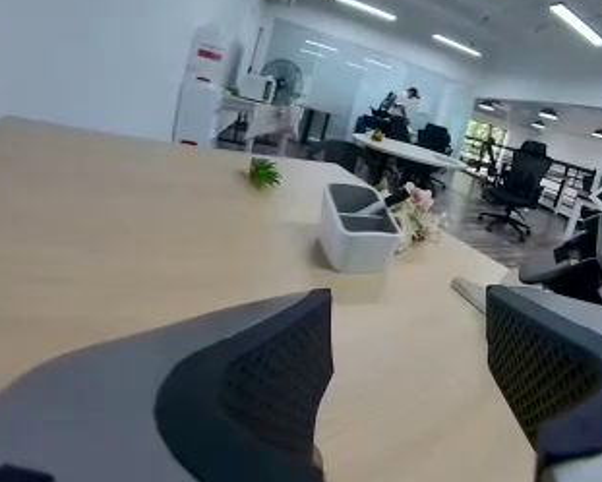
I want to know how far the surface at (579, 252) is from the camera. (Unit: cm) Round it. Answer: Close to 23 centimetres.
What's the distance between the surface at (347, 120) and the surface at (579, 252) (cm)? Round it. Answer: roughly 529 centimetres
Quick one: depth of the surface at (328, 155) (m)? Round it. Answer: Approximately 2.31 metres.
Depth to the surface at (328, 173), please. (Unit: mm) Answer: It's roughly 888 millimetres from the lens.
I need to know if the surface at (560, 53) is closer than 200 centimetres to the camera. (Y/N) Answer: N
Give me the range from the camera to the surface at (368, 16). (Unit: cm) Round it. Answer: Maybe 424 centimetres.
